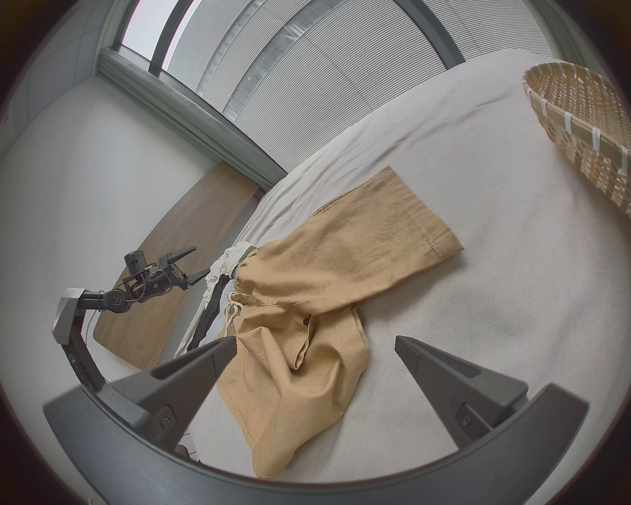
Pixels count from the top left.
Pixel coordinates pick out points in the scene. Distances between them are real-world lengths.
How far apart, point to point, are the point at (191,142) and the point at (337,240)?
It's about 63.0 in.
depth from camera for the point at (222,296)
It's about 18.9 in away.
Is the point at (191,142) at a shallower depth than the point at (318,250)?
No
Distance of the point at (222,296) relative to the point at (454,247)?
approx 22.1 in
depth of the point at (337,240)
It's 10.5 in away.
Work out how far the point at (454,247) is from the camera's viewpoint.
The depth is 5.0 in.
